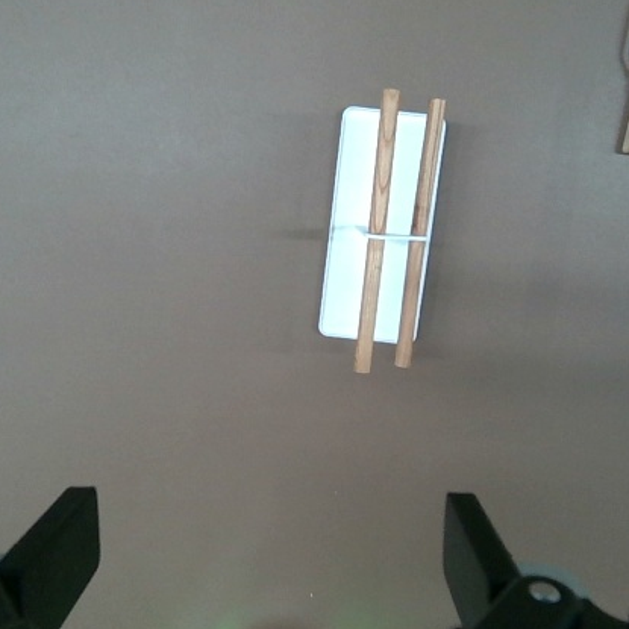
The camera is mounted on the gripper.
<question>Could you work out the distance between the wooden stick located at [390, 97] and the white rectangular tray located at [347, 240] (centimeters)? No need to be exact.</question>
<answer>I'd say 17 cm.</answer>
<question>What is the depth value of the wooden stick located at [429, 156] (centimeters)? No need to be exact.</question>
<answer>It's 51 cm away.</answer>
